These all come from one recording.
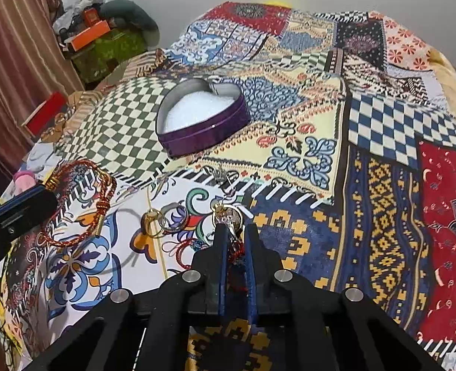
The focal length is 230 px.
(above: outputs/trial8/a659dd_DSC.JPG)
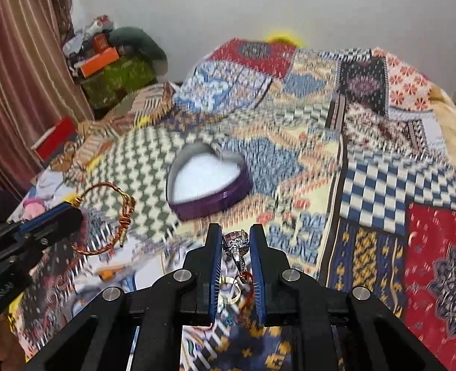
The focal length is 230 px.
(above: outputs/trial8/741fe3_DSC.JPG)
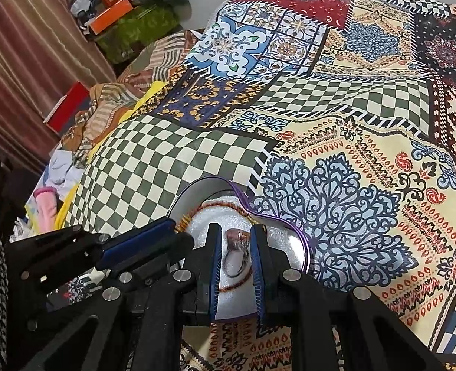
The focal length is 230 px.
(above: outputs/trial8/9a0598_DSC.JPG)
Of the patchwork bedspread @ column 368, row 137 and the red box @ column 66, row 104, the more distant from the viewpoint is the red box.
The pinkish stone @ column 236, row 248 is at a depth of 0.139 meters.
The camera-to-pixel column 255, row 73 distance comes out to 0.303 meters.
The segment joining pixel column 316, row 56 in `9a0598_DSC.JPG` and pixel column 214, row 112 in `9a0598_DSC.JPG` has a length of 0.203 meters.
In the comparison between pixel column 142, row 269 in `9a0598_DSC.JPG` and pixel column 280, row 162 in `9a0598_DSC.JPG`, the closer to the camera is pixel column 142, row 269 in `9a0598_DSC.JPG`.
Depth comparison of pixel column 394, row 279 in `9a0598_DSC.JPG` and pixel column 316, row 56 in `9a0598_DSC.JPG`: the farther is pixel column 316, row 56 in `9a0598_DSC.JPG`.
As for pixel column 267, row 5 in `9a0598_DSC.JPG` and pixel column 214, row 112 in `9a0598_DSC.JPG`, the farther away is pixel column 267, row 5 in `9a0598_DSC.JPG`.
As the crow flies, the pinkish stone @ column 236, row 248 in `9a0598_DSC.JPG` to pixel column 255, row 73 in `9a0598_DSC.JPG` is 0.262 meters.
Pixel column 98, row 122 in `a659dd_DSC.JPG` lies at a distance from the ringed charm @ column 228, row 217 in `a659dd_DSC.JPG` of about 0.262 meters.
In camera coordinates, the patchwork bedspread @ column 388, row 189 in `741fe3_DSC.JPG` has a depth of 0.214 meters.
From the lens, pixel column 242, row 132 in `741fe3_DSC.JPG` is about 0.333 meters away.
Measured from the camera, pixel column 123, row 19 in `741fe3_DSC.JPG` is 1.327 meters away.
